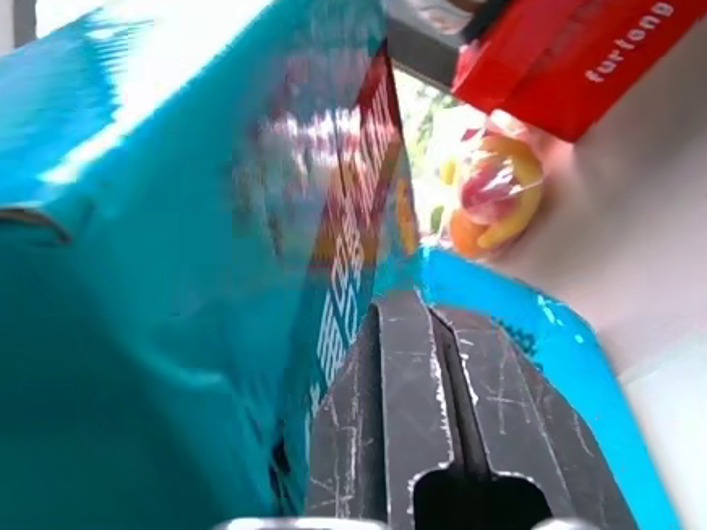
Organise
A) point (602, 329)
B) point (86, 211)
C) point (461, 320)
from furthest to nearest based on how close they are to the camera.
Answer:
1. point (602, 329)
2. point (461, 320)
3. point (86, 211)

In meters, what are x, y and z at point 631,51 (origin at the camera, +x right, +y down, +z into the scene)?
(0.161, -0.124, 0.367)

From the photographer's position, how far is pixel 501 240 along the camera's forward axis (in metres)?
0.450

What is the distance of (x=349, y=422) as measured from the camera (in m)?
0.066

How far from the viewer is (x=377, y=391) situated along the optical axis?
6.9cm

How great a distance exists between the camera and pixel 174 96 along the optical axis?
72 mm

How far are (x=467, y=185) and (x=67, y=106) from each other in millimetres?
368

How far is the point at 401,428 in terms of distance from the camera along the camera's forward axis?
2.47 inches

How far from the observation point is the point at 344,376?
0.073 meters

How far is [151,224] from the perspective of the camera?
6.2 centimetres

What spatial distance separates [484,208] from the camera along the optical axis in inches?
16.83

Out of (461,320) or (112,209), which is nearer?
(112,209)

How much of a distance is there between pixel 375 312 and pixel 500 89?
0.355 m

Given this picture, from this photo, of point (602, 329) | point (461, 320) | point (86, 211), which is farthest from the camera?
point (602, 329)

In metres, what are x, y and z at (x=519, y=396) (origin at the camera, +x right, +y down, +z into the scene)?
(0.018, 0.014, 0.068)

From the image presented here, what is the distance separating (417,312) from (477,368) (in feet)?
0.043

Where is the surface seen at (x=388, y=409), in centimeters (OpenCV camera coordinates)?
(0.4, 1.5, 6.5)

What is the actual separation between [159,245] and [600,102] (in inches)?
15.35

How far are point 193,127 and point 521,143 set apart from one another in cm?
36.4

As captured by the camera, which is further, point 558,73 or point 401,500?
point 558,73

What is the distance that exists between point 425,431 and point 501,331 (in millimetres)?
20

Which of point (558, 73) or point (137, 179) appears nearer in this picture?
point (137, 179)

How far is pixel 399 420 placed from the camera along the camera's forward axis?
6.4cm
